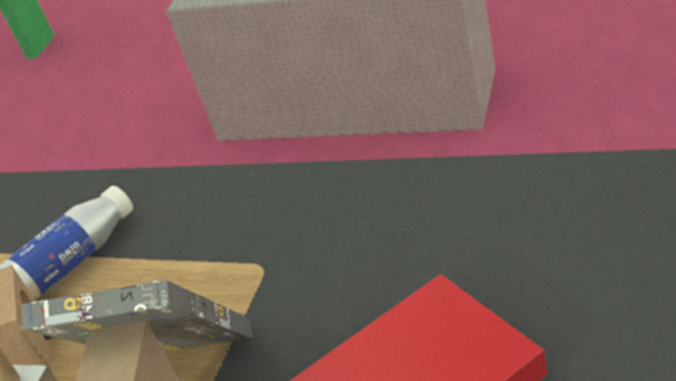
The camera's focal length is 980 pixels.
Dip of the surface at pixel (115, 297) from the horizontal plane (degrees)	35
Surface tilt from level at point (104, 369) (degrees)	0
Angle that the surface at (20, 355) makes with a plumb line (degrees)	0
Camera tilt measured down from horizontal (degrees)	37
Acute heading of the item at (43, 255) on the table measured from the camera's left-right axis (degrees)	49
